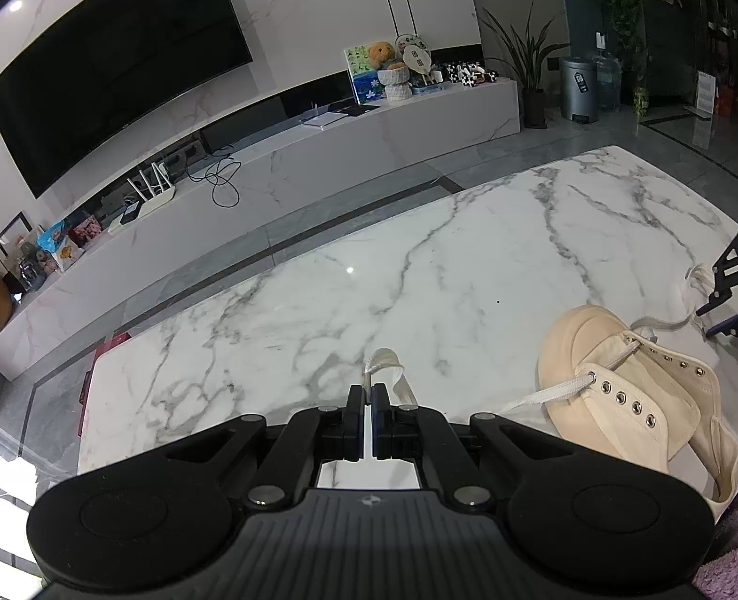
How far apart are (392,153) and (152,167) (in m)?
1.123

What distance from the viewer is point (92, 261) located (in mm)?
1248

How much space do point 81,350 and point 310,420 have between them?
1847 mm

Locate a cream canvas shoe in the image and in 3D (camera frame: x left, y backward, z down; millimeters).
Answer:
[641, 399], at (-187, -179, 67)

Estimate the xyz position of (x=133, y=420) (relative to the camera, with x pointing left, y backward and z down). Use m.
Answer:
(0.331, -0.391, 0.166)

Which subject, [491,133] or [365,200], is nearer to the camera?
[365,200]

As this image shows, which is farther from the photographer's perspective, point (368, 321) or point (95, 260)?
point (95, 260)

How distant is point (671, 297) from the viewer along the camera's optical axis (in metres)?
0.319

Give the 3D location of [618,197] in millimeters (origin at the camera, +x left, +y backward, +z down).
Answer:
(-428, -471, -179)

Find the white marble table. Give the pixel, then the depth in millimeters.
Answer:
(322,296), 467 millimeters

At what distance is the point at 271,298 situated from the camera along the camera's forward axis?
1.609ft

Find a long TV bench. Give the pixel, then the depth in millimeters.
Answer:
(275, 174), 1385 millimeters

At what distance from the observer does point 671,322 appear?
29.8 cm

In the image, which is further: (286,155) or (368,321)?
(286,155)

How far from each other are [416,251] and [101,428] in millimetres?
547

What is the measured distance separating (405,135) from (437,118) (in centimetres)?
18.3

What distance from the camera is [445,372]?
0.343 m

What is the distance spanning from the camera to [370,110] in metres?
1.404

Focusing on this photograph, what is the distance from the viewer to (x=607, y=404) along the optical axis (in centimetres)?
21.0

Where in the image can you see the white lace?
[385, 364]

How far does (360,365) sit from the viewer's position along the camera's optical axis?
1.231ft
